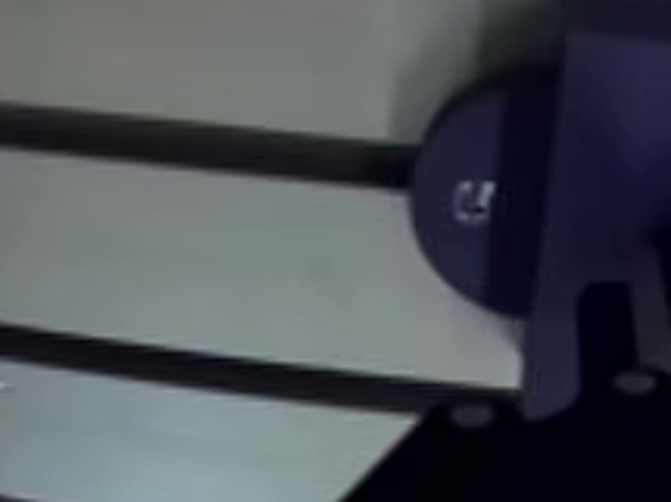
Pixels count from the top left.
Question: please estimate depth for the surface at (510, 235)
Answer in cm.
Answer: The estimated depth of the surface at (510, 235) from the camera is 20.1 centimetres.

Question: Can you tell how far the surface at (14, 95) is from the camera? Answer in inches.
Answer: Looking through the camera, the surface at (14, 95) is about 8.5 inches away.

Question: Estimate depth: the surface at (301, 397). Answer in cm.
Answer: Measured from the camera, the surface at (301, 397) is 24.2 centimetres away.

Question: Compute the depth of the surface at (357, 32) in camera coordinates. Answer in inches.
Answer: The estimated depth of the surface at (357, 32) from the camera is 7.9 inches.

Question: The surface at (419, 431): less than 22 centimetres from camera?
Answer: yes

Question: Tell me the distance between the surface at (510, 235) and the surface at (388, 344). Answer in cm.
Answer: The distance separating the surface at (510, 235) and the surface at (388, 344) is roughly 4.1 centimetres.

